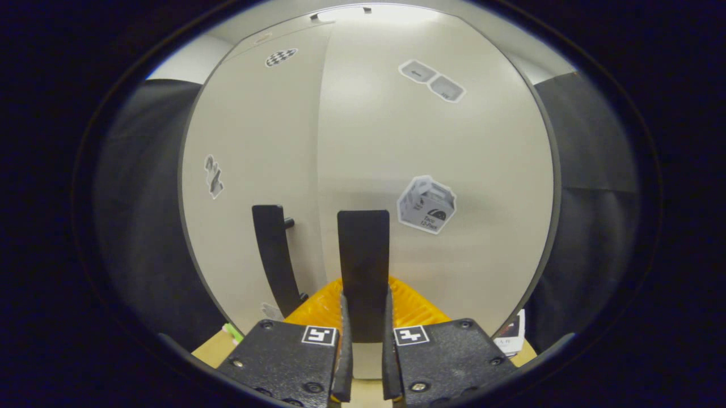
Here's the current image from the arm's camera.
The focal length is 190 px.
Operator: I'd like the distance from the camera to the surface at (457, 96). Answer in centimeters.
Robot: Approx. 11.2cm.
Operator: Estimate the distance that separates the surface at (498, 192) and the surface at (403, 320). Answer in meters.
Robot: Approx. 0.130m.
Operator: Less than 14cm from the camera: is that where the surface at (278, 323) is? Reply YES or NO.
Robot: YES.
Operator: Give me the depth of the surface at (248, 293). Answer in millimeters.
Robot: Approx. 172mm.
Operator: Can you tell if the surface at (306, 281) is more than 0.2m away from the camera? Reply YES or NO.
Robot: NO.
